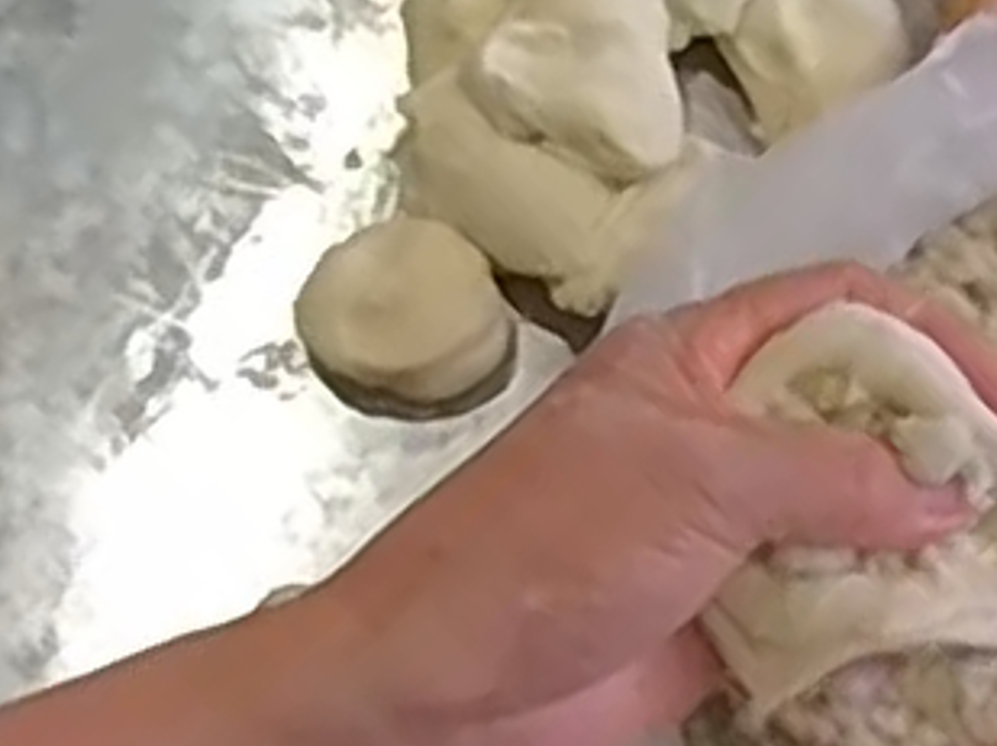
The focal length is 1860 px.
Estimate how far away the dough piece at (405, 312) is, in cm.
49.9
